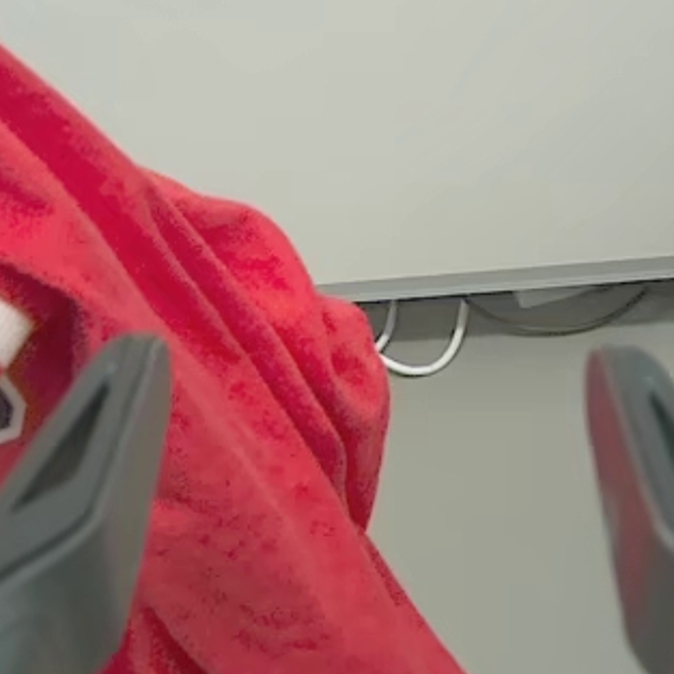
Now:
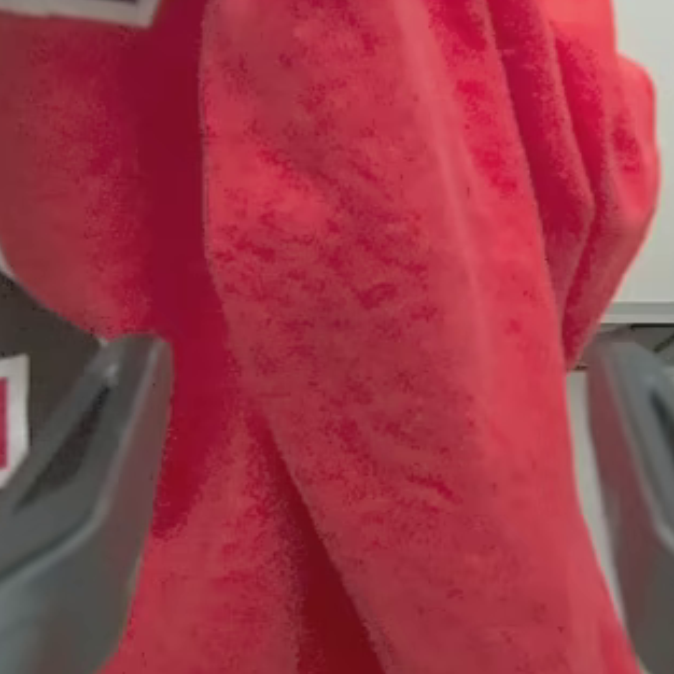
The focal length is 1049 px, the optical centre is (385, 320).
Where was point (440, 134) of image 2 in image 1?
moved
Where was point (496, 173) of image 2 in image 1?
moved
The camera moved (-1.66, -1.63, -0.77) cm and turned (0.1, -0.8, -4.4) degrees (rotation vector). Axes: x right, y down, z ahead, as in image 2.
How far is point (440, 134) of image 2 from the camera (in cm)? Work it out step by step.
Match in image 1: it moved, so can't triangulate
Estimated depth ~ 10.7 cm
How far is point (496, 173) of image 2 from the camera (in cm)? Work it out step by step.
Match in image 1: it moved, so can't triangulate
Estimated depth ~ 11.8 cm
